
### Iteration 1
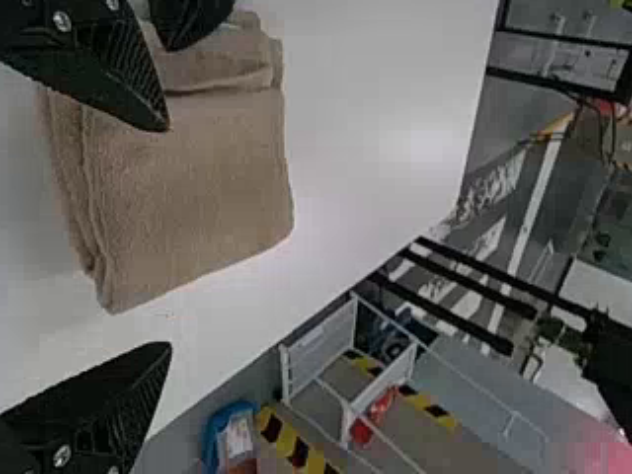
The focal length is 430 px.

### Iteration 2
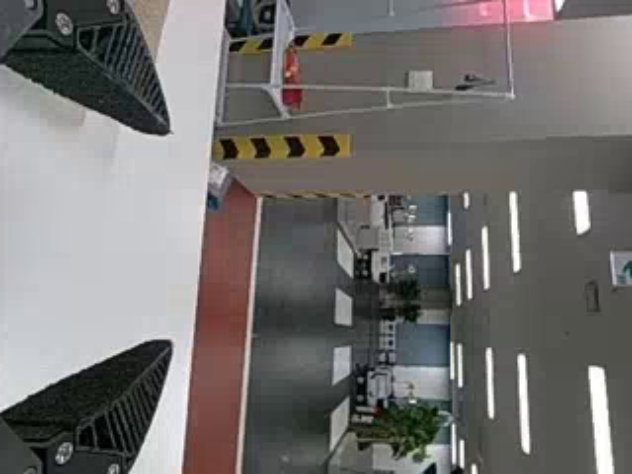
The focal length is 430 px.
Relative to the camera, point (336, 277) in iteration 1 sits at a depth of 2.1 feet.
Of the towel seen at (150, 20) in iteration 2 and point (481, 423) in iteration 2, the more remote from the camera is point (481, 423) in iteration 2.
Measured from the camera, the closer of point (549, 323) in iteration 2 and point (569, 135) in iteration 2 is point (569, 135) in iteration 2.
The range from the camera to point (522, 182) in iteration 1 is 14.3 feet.
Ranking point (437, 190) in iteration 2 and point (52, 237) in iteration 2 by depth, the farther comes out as point (437, 190) in iteration 2.
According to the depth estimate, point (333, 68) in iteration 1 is 1.5 feet from the camera.
